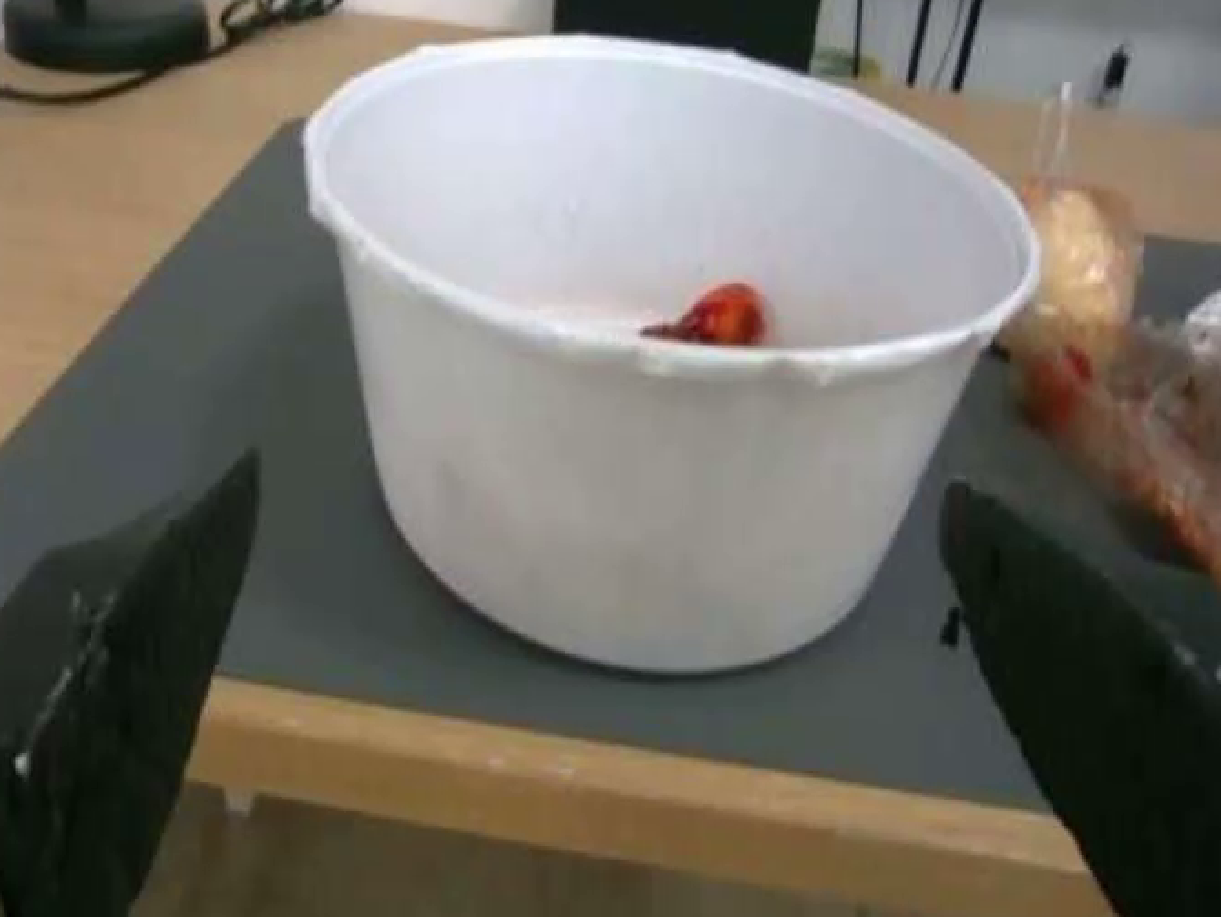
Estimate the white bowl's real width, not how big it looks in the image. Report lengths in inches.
7.9
